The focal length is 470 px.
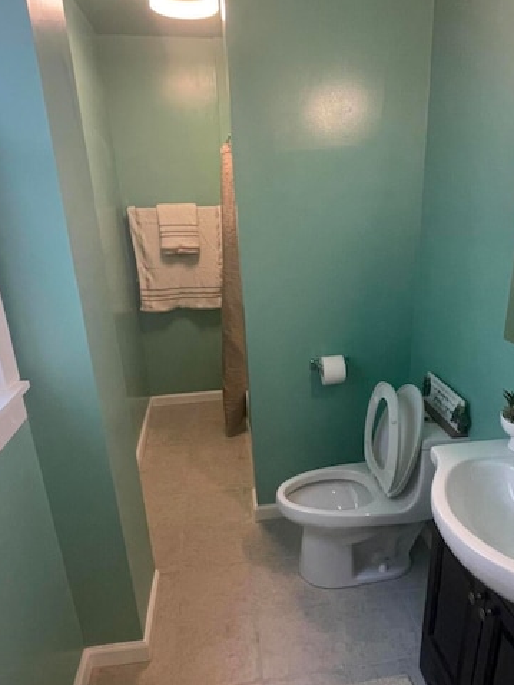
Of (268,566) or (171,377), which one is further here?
(171,377)

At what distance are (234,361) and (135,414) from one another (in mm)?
737

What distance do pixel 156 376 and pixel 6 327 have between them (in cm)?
248

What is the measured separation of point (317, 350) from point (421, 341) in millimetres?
481

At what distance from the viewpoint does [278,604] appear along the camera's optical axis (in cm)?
181

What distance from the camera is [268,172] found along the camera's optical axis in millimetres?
1973

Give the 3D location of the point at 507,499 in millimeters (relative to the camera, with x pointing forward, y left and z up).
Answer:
(1149, -672, -423)

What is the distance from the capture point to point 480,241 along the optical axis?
5.19 feet

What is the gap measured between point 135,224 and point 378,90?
1.94 meters

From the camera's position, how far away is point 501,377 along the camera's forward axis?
1.46m

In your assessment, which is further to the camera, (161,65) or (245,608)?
(161,65)

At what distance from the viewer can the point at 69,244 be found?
4.21ft

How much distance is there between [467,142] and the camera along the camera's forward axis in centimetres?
167

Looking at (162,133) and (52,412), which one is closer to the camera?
(52,412)

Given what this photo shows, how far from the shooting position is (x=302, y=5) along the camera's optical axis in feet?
6.09

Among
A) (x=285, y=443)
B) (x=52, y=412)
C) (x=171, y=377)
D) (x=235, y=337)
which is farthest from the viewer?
(x=171, y=377)

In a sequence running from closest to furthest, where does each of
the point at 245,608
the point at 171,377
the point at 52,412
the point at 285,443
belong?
the point at 52,412 → the point at 245,608 → the point at 285,443 → the point at 171,377

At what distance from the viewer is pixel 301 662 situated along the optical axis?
1.54m

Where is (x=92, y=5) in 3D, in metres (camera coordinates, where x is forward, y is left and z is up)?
(2.67, 0.81, 1.68)

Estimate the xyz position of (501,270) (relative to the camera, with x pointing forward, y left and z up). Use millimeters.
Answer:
(1460, -790, 220)

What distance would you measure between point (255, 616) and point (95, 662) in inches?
23.3

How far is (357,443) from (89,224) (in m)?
1.57

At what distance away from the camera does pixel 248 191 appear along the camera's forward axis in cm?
197
